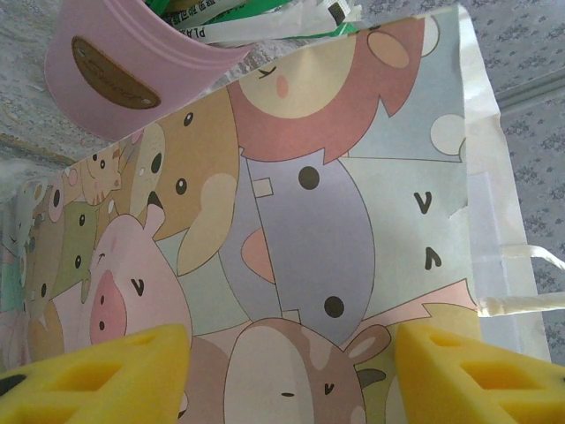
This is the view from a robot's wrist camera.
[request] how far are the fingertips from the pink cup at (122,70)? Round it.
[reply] Roughly 19 cm.
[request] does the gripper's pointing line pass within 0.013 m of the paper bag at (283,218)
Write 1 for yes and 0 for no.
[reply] 0
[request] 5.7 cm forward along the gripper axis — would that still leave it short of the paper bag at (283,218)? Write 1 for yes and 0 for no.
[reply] 0
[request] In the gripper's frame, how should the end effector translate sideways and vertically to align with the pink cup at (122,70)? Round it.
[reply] Left 10 cm / up 6 cm.
